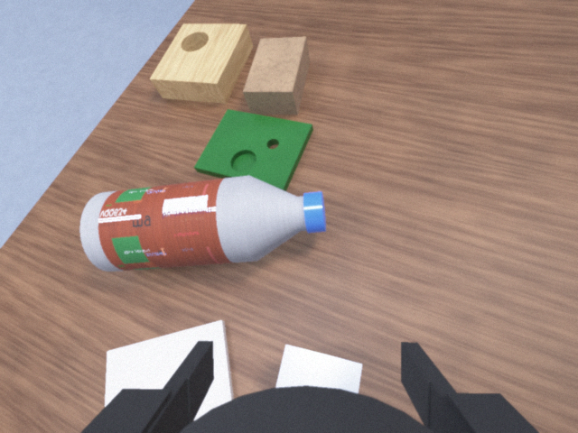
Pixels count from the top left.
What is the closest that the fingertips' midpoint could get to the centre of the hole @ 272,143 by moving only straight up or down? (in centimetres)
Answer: 20
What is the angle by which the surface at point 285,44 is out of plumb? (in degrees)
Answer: 90
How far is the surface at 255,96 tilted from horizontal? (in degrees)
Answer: 89
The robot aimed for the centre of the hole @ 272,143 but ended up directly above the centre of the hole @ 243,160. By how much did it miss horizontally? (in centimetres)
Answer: 3
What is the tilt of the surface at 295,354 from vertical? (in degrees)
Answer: 90
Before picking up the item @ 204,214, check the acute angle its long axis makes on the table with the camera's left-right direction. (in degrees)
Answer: 1
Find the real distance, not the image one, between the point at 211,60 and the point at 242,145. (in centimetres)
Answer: 11
